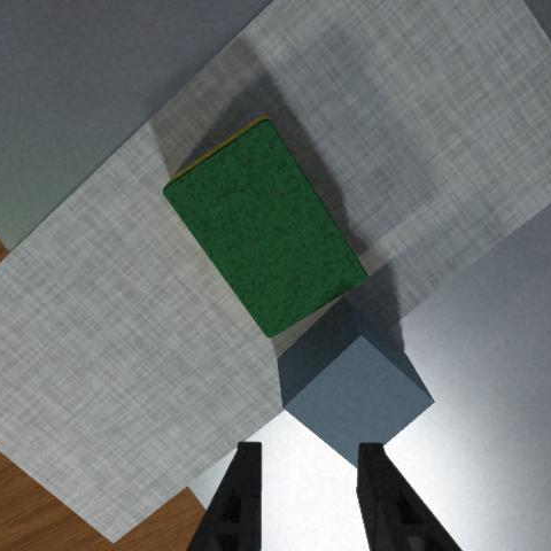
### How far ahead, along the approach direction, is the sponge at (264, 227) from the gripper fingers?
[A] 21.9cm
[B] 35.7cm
[A] 21.9cm

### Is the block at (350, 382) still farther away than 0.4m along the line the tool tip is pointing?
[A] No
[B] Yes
[A] No

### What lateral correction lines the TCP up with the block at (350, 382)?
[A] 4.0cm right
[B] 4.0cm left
[A] 4.0cm right

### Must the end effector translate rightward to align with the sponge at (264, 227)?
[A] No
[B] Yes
[A] No

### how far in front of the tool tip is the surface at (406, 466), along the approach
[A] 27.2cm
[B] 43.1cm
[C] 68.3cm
[A] 27.2cm

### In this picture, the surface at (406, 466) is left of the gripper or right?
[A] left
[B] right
[B] right

